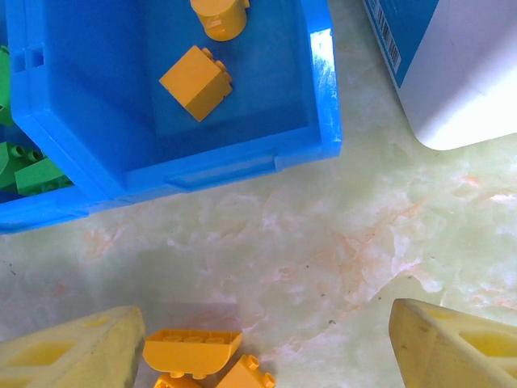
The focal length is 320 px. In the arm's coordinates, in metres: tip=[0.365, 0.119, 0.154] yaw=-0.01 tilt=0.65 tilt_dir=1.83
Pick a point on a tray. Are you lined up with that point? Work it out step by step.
Tray: pixel (323, 97)
Going straight down, the gripper lands at: (305, 280)
Gap right in the image ≈ 0.021 m
Gap up in the image ≈ 0.097 m
Image right, in the arm's axes = (cos(yaw), sin(yaw)) = (cos(-0.01), sin(-0.01)) = (1.000, -0.010)
Image up, in the arm's axes = (-sin(yaw), cos(yaw)) = (0.010, 1.000)
Move = gap right × image right + gap up × image up = 0.021 × (1.000, -0.010) + 0.097 × (0.010, 1.000) = (0.022, 0.097) m
Target = tip + move = (0.365, 0.119) + (0.022, 0.097) = (0.387, 0.216) m
Distance to move = √(0.022² + 0.097²) = 0.099 m
Lined up (within 0.02 m)? 0.099 ≥ 0.02, so no
